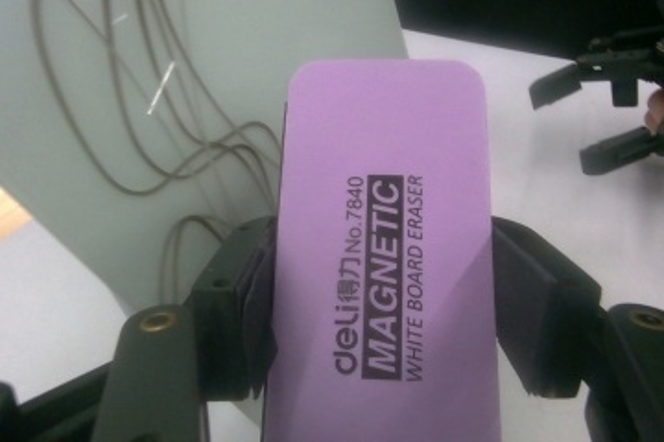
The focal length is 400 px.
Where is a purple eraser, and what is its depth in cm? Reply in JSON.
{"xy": [384, 372], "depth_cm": 8.4}
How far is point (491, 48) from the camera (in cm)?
50.8
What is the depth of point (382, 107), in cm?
9.4
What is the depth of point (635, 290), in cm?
27.7
